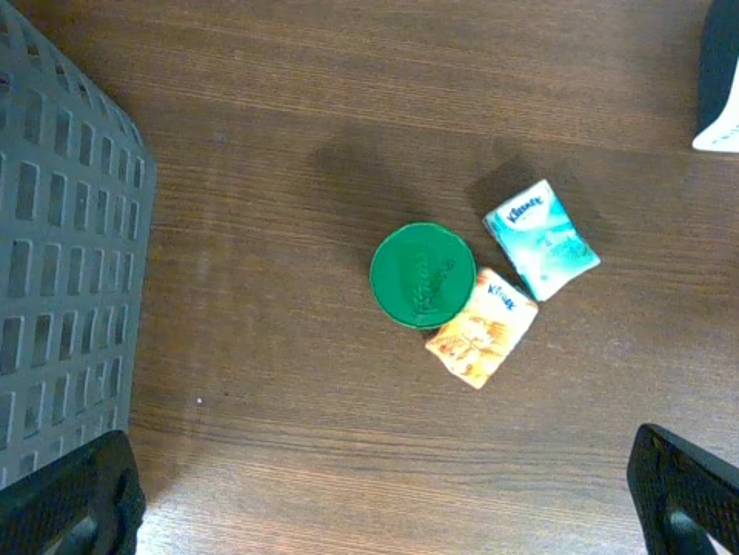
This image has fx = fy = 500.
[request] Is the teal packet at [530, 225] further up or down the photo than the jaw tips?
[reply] The teal packet at [530, 225] is further up in the photo.
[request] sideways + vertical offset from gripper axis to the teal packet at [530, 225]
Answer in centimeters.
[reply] Shift 10.3 cm to the right and 5.2 cm down.
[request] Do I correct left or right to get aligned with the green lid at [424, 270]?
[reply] Right.
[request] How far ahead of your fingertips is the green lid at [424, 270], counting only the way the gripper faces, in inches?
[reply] 8.3 in from the fingertips.
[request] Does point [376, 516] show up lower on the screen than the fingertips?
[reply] Yes.
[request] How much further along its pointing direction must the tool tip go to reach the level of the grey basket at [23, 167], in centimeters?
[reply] Still 16.8 cm.
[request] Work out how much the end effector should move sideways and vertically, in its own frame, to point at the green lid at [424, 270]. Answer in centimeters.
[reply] The in-plane displacement from the gripper axis to the green lid at [424, 270] amounts to 2.3 cm to the right and 6.0 cm down.
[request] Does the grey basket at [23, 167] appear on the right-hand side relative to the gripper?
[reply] no
